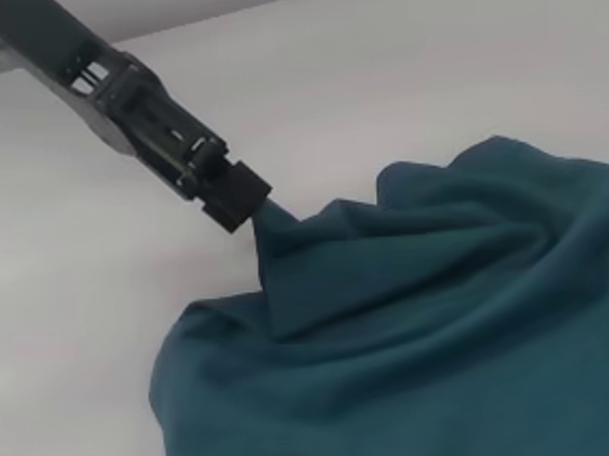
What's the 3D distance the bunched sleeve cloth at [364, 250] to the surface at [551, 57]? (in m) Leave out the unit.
0.233
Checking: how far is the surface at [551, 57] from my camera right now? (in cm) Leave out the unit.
71.6
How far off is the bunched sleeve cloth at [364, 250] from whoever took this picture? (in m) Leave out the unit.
0.542
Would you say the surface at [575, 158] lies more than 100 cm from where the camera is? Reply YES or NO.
NO.
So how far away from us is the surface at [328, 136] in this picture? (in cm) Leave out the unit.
67.7
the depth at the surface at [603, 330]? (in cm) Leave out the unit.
48.3
